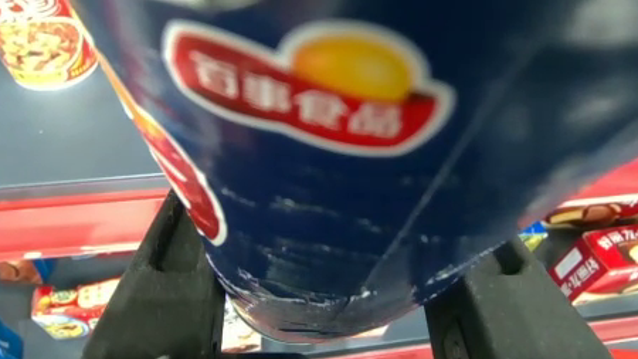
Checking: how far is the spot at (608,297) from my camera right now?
About 72.8 centimeters
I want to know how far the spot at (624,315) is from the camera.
About 73.6 centimeters
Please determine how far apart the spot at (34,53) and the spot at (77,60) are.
About 2.8 centimeters
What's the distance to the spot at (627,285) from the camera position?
About 70.2 centimeters
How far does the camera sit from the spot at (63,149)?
About 29.9 centimeters
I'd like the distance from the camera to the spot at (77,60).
About 31.9 centimeters
